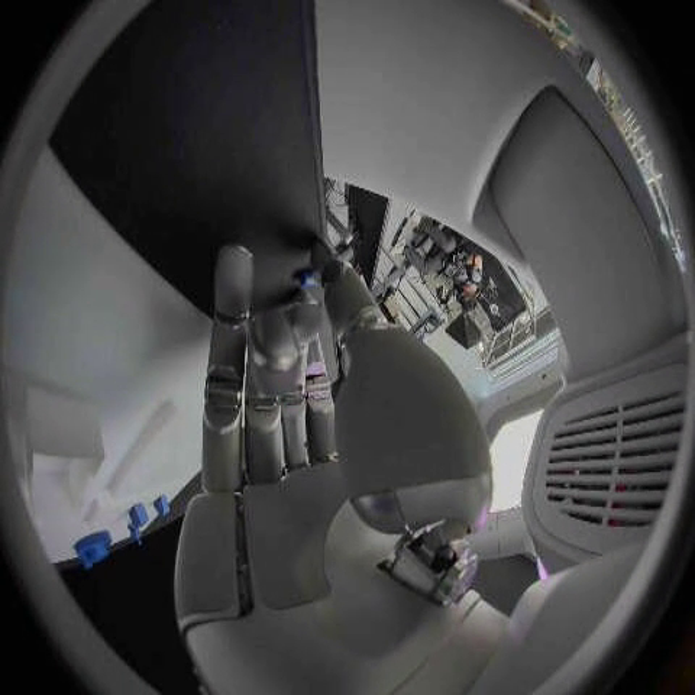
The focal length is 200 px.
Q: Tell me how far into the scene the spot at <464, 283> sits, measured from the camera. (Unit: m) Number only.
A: 2.292
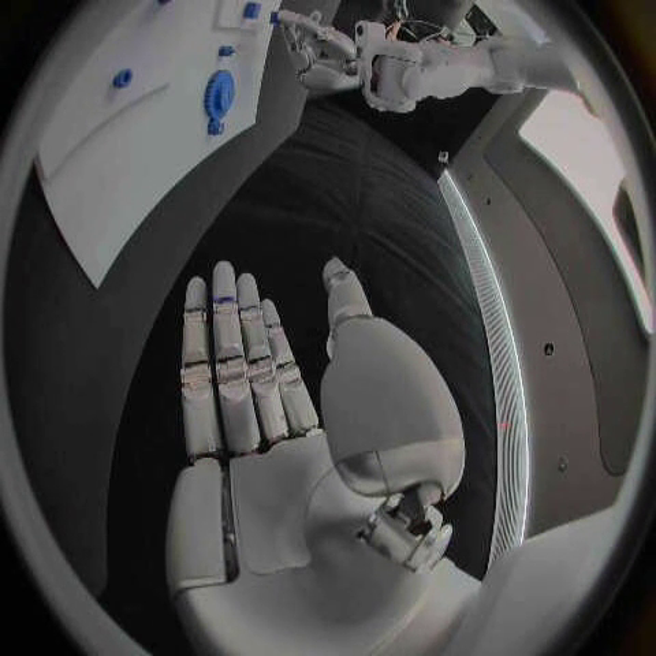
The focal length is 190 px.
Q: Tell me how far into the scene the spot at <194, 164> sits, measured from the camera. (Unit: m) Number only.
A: 0.182
